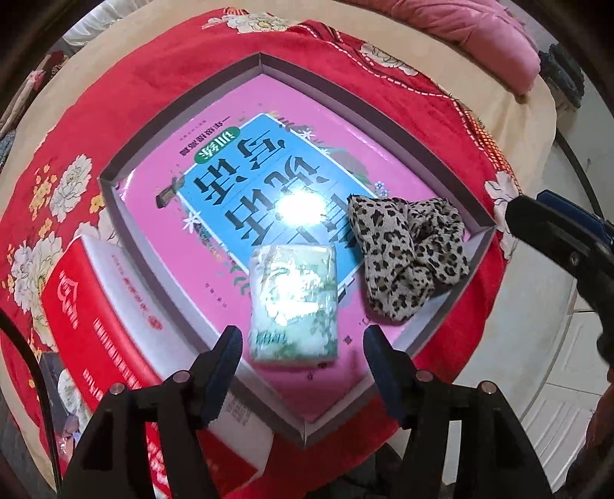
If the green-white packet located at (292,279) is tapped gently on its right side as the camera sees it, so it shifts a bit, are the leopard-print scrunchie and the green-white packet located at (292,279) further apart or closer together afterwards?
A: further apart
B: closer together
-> A
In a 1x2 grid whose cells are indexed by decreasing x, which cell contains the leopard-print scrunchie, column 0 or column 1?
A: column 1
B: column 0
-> B
